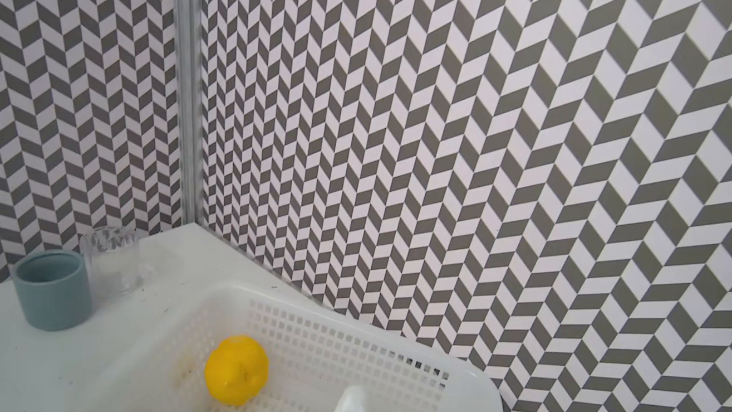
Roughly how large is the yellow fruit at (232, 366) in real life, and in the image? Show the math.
True size ≈ 7.0 cm
Opposite edges: (214, 350), (259, 391)
Apparent size = √((259 − 214)² + (391 − 350)²) = 61 px
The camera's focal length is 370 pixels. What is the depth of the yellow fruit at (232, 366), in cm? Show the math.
Depth = focal length × true size ÷ apparent size = 370 × 7.0 ÷ 61 = 42.5 cm
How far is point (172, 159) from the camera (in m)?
0.738
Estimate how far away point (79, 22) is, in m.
0.531
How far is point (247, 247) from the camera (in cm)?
70.3
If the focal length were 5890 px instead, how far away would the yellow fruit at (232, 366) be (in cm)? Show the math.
Depth = focal length × true size ÷ apparent size = 5890 × 7.0 ÷ 61 = 675.9 cm
